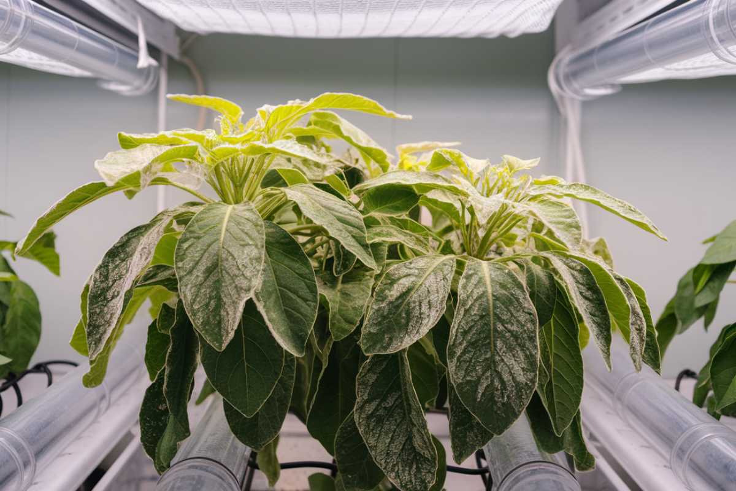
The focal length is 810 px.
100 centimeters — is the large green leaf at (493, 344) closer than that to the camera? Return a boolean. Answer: True
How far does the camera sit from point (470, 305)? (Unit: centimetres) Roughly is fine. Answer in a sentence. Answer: From where the picture was taken, point (470, 305) is about 68 centimeters away.
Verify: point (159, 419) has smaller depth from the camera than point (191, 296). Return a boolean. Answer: False
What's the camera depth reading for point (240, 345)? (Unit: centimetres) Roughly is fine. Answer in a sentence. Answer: As far as I can tell, point (240, 345) is 68 centimeters from the camera.
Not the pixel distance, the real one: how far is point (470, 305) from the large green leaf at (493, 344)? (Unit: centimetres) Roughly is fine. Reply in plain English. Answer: Straight-line distance, point (470, 305) to the large green leaf at (493, 344): 4 centimeters.
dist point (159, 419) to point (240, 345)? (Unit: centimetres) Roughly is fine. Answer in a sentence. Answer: The 3D distance between point (159, 419) and point (240, 345) comes to 13 centimeters.
